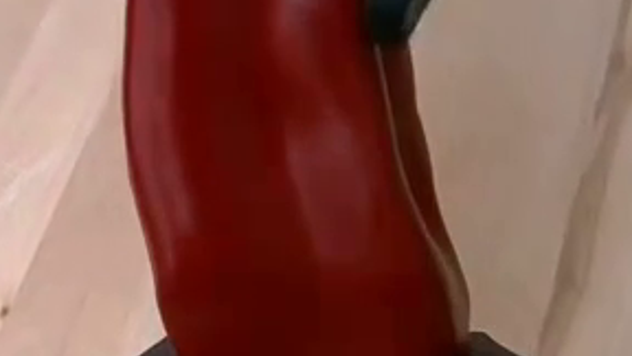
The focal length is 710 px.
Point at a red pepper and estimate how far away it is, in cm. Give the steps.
Position in the image: (306, 269)
Opposite edges: (150, 250), (432, 193)
Apparent size = √((432 - 150)² + (250 - 193)²) = 288 px
True size ≈ 3.6 cm
Depth = focal length × true size / apparent size = 710 × 3.6 / 288 = 8.9 cm
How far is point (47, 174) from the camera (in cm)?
29.0
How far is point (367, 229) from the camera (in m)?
0.083
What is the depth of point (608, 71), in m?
0.267
